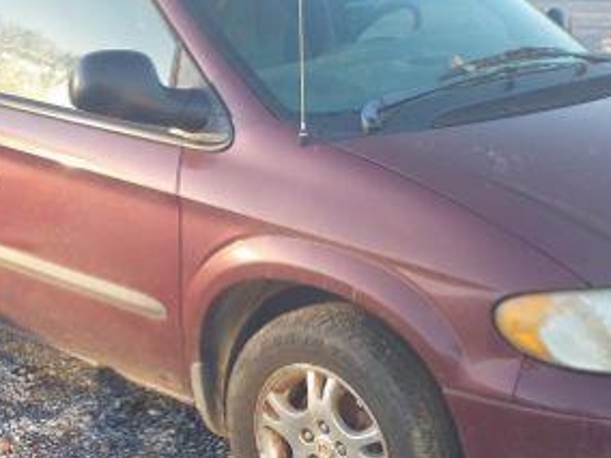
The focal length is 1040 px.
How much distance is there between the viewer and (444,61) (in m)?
3.32

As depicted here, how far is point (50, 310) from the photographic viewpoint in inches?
137

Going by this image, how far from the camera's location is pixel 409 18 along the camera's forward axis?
355cm

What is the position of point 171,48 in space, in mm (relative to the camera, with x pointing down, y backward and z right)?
(-525, -3086, -392)

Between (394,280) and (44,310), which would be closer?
(394,280)

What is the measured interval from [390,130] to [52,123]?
111 cm

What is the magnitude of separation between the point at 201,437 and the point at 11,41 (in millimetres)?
1474

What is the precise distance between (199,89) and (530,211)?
1.02 m

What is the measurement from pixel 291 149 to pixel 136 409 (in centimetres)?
145

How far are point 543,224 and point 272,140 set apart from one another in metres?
0.77

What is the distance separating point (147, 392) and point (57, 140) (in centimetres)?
112

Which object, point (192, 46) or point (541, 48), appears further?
point (541, 48)

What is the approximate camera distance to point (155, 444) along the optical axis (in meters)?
3.54

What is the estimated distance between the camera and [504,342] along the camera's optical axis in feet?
7.86

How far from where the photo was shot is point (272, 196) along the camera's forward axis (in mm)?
2751

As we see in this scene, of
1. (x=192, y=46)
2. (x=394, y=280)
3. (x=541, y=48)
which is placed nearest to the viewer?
(x=394, y=280)

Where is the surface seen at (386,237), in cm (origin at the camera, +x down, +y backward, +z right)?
(2, -255, 20)

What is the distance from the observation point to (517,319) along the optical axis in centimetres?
239

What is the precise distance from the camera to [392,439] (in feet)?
8.42

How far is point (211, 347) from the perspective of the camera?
3043 mm

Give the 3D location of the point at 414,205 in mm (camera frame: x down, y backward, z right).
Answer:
(-56, -2549, 265)

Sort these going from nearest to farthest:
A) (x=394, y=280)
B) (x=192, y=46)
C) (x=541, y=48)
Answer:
(x=394, y=280), (x=192, y=46), (x=541, y=48)

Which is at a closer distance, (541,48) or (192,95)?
(192,95)
